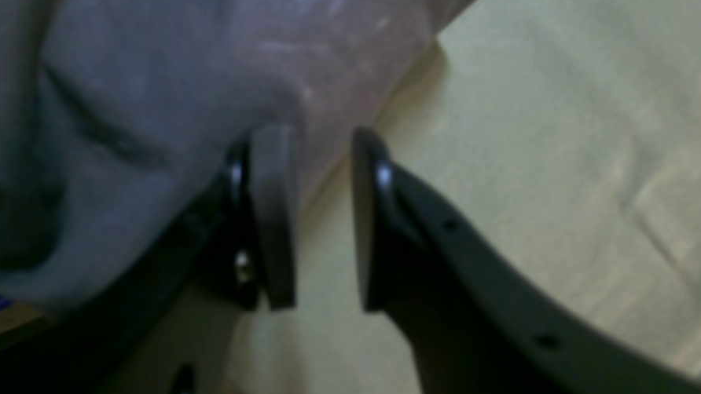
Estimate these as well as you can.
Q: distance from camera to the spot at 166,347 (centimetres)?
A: about 6.3 cm
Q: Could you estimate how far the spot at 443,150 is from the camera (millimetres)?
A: about 191 mm
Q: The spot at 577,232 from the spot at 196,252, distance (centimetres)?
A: about 17.7 cm
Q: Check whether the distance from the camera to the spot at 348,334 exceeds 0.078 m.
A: yes
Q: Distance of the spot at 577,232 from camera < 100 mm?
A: no
